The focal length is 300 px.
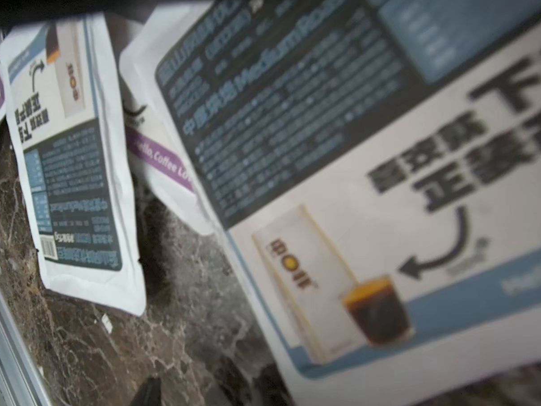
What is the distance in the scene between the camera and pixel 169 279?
11.0 centimetres

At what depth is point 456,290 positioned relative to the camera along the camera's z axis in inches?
2.70

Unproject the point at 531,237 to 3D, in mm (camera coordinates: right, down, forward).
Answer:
(45, 6, 65)

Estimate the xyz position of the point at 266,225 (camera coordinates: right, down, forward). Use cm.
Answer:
(-0.2, 0.6, 8.0)

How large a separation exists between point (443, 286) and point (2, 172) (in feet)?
0.778

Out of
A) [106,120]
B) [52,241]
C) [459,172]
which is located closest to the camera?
[459,172]

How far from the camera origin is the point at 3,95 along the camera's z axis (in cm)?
14.6

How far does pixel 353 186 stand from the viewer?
0.073 meters

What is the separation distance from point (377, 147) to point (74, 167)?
0.110 m

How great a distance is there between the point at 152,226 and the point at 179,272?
21 millimetres

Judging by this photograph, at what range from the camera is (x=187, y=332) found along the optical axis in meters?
0.107

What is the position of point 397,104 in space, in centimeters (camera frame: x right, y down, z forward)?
(2.4, -1.8, 6.9)

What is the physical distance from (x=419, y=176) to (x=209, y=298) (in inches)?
2.80

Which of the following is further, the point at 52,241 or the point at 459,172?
the point at 52,241

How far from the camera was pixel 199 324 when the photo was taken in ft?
0.345

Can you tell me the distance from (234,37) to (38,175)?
4.40 inches

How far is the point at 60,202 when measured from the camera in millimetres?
118

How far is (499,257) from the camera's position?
0.217 feet

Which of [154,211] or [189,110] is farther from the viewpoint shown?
[154,211]

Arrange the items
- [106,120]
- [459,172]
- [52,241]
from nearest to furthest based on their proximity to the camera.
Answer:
[459,172] → [106,120] → [52,241]

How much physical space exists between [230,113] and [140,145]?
0.144 feet

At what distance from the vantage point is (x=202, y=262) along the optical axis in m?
0.104
